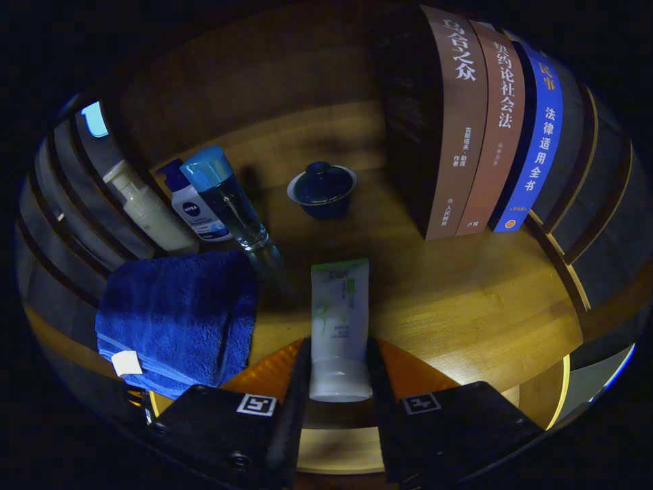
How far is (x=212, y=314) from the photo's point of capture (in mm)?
150

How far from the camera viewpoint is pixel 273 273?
0.772 ft

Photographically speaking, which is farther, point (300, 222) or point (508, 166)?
point (300, 222)

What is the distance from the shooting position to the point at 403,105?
6.20 inches

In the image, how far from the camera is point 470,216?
0.600ft

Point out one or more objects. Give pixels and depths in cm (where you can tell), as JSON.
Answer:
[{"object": "white pump bottle", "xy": [144, 208]}, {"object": "dark lidded cup", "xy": [322, 190], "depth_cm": 23.1}, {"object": "folded blue towel", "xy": [178, 319], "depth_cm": 14.7}, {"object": "wooden countertop", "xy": [464, 299], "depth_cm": 17.1}, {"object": "blue cap", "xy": [209, 167], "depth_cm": 16.0}]

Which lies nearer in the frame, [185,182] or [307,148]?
[185,182]

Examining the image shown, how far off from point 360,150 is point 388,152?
0.04m

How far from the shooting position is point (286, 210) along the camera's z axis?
0.30 meters

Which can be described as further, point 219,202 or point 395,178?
point 395,178

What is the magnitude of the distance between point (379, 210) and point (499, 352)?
226 millimetres

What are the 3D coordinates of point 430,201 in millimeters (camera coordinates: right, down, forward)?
(89, -44, 174)

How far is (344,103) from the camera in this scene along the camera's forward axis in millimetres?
228

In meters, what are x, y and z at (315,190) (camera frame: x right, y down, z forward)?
(-0.012, -0.067, 0.232)

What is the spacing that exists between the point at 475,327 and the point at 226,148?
385mm

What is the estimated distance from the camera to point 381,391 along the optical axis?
0.07 m

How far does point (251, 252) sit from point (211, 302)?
110 millimetres

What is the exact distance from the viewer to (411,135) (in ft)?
0.56
